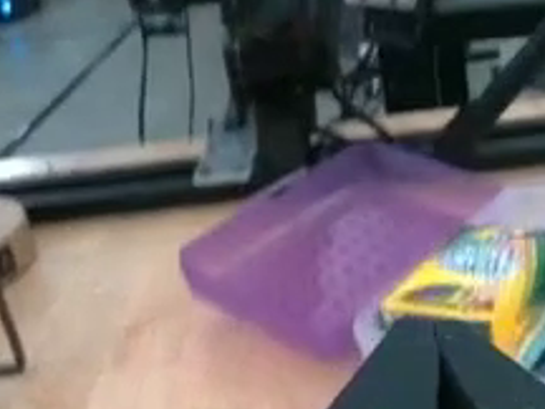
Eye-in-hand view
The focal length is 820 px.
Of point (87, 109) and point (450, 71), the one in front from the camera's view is point (450, 71).
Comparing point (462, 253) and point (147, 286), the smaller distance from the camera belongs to point (462, 253).
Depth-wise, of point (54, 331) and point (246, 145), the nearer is point (54, 331).
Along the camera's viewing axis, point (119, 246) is 675 millimeters out.
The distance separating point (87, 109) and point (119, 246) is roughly 3254 millimeters.
